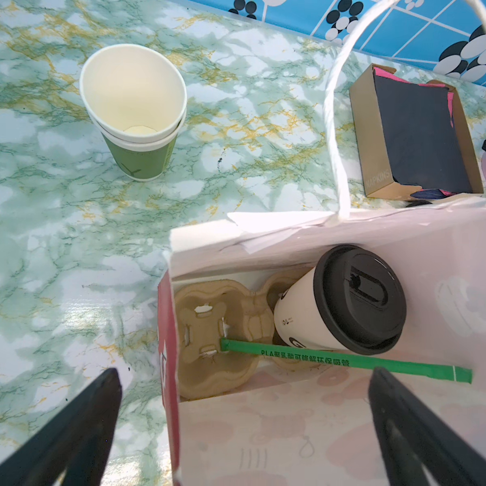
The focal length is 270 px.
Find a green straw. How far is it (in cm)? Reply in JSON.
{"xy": [441, 371], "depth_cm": 20.3}
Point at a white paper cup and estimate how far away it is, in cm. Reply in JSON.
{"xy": [131, 83], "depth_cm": 27.4}
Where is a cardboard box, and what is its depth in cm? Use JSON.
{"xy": [382, 186], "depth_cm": 44.5}
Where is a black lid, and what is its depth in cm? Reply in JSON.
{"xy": [357, 289], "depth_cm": 22.3}
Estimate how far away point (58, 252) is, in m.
0.304
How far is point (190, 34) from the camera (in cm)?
43.6
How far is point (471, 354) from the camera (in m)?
0.195
